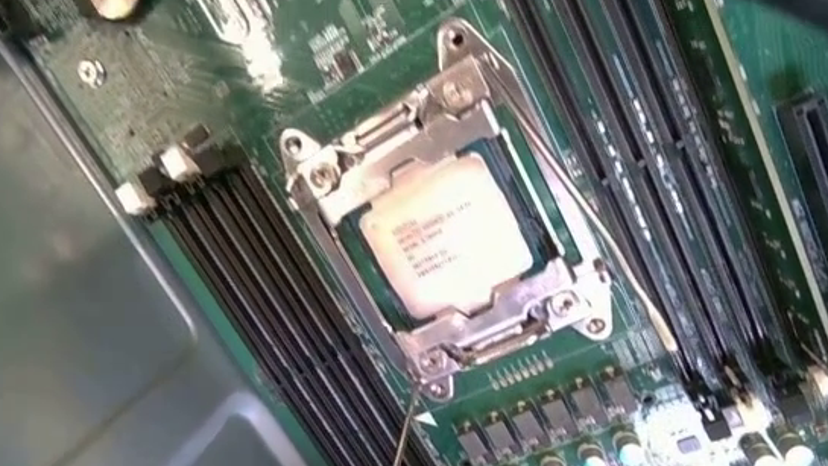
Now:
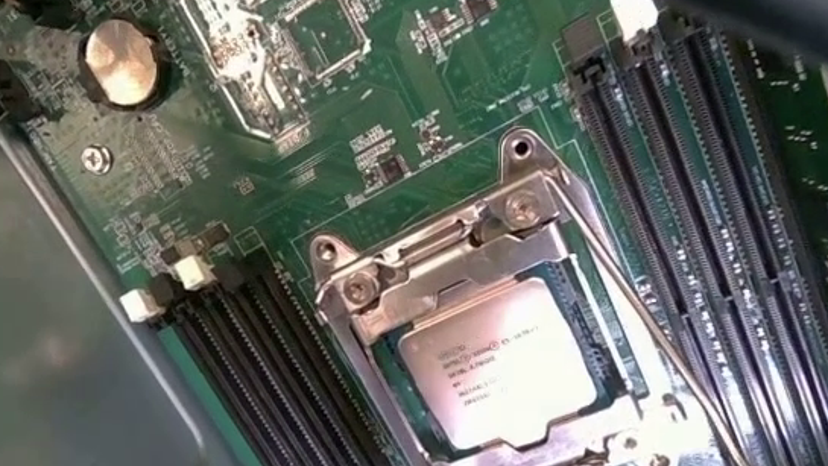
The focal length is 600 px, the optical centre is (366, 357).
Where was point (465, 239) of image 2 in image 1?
[412, 122]
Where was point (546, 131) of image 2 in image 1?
[476, 21]
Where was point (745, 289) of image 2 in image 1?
[657, 156]
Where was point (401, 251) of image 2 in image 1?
[357, 137]
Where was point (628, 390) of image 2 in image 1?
[560, 255]
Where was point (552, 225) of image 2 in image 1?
[484, 103]
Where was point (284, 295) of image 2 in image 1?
[260, 188]
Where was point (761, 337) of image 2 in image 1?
[675, 201]
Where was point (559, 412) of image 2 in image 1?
[502, 278]
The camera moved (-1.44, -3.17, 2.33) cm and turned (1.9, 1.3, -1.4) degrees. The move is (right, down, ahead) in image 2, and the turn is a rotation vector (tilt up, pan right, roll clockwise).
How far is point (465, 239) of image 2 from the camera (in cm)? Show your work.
Match in image 1: (412, 122)
Lens distortion: small
Corrected for the turn = (412, 122) rotated by (-1.9, -1.3, 1.4) degrees = (403, 146)
Shift in y = 146 − 239 = -93 px
Pixels from centre = 146 − 357 = -211 px
Depth = (focal length × move down − pixels from centre × move ahead) / shift = (600 × (-3.17) − (-211) × 2.33) / (-93) = (-1902 − (-491.63)) / (-93) = -1410.37 / (-93) = 15.2 cm
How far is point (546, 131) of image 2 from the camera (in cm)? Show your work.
Match in image 1: (476, 21)
Lens distortion: small
Corrected for the turn = (476, 21) rotated by (-1.9, -1.3, 1.4) degrees = (468, 50)
Shift in y = 50 − 131 = -81 px
Pixels from centre = 50 − 357 = -307 px
Depth = (focal length × move down − pixels from centre × move ahead) / shift = (600 × (-3.17) − (-307) × 2.33) / (-81) = (-1902 − (-715.31)) / (-81) = -1186.69 / (-81) = 14.7 cm
